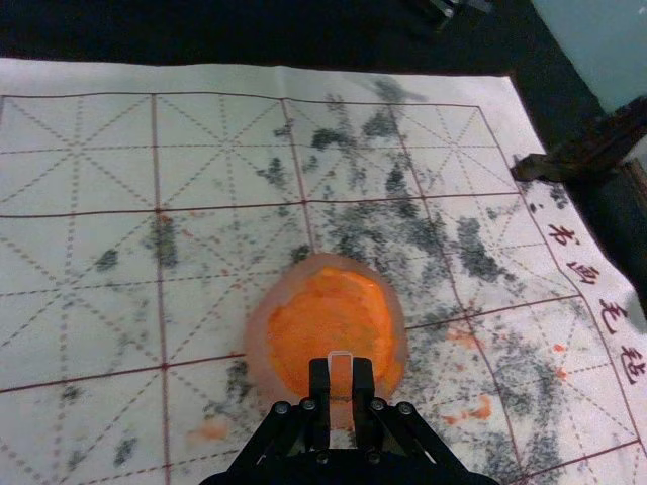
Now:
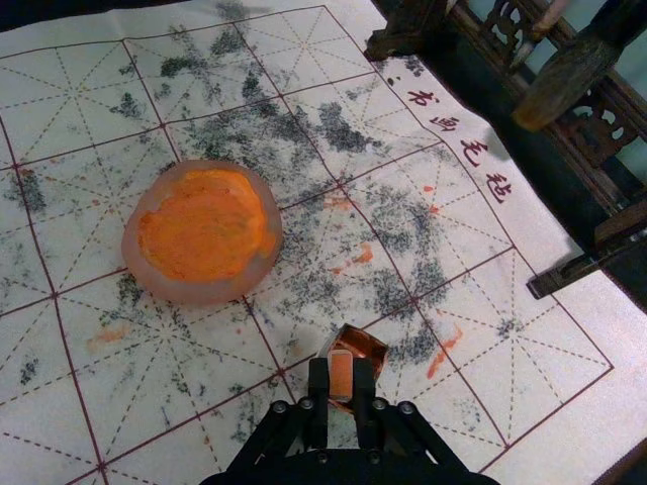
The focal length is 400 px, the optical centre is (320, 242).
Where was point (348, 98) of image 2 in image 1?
[488, 217]
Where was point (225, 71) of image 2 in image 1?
[373, 156]
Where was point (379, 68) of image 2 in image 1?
[523, 190]
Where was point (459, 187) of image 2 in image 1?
[591, 354]
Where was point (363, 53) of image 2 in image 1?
[510, 169]
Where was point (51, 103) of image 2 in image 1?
[204, 151]
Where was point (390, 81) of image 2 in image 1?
[532, 207]
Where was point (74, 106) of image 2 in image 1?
[225, 160]
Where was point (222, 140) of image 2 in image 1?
[358, 234]
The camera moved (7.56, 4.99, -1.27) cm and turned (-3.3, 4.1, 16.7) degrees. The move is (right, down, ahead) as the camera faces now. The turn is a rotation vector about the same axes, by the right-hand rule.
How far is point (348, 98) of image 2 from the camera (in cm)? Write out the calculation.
Same point in image 1: (488, 217)
Lens distortion: small
Corrected for the turn = (488, 217) rotated by (3.3, -4.1, -16.7) degrees = (440, 153)
Shift in x = 440 − 348 = 92 px
Pixels from centre = 440 − 320 = 120 px
Depth = (focal length × move right − pixels from centre × move ahead) ÷ shift = (400 × 7.56 − 120 × (-1.27)) ÷ 92 = (3024 − (-152.4)) ÷ 92 = 3176.4 ÷ 92 = 34.5 cm
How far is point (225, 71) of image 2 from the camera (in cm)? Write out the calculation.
Same point in image 1: (373, 156)
Lens distortion: small
Corrected for the turn = (373, 156) rotated by (3.3, -4.1, -16.7) degrees = (315, 125)
Shift in x = 315 − 225 = 90 px
Pixels from centre = 315 − 320 = -5 px
Depth = (focal length × move right − pixels from centre × move ahead) ÷ shift = (400 × 7.56 − (-5) × (-1.27)) ÷ 90 = (3024 − 6.35) ÷ 90 = 3017.65 ÷ 90 = 33.5 cm
